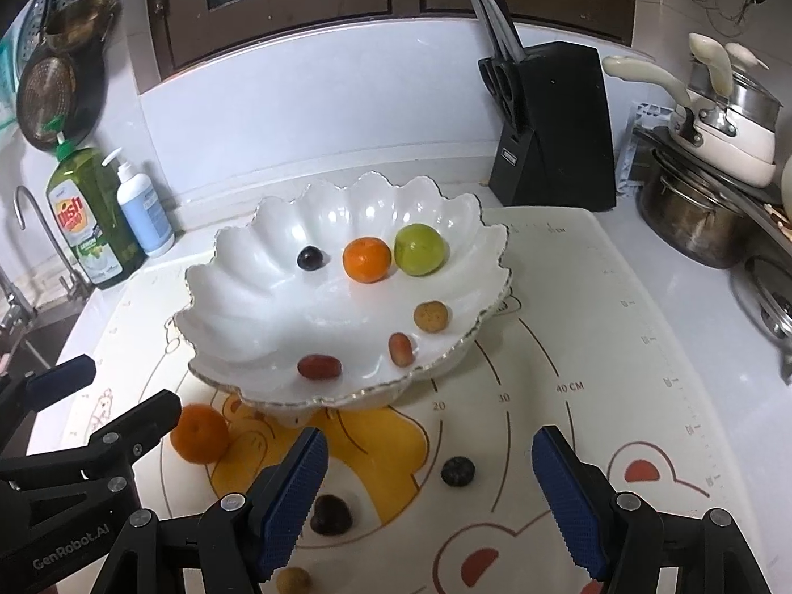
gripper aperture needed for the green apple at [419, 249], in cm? About 5.1 cm
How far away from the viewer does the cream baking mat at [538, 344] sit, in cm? About 28.7 cm
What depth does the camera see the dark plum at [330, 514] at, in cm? About 18.3 cm
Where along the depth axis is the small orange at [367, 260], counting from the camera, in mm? About 307 mm
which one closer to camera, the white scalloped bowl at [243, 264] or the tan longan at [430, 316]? The tan longan
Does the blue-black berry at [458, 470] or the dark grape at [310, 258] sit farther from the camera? The dark grape
